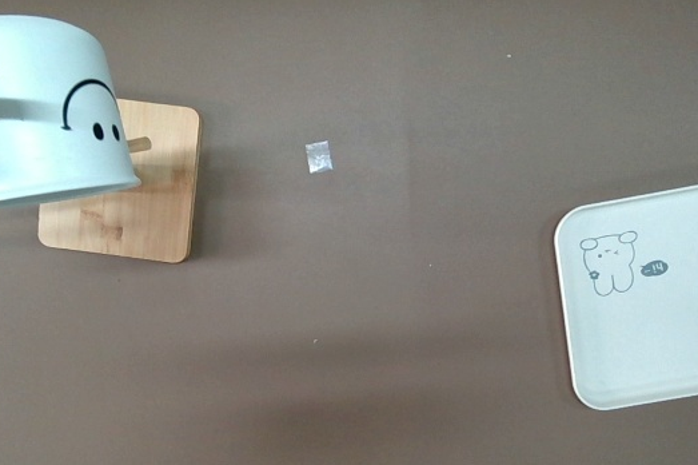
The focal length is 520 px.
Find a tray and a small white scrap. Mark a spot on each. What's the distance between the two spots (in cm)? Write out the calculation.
Tray: at (654, 266), depth ≈ 53.5 cm
Small white scrap: at (319, 162), depth ≈ 53.4 cm
Difference in the image plane ≈ 36.5 cm
Depth difference = 53.5 − 53.4 = 0.1 cm
Straight-line distance = √(difference in the image plane² + depth difference²) = √(36.5² + 0.1²) = 36.5 cm
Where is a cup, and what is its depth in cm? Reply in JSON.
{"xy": [35, 130], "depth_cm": 24.7}
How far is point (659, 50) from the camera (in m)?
0.511
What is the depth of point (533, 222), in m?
0.535
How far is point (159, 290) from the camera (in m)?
0.555
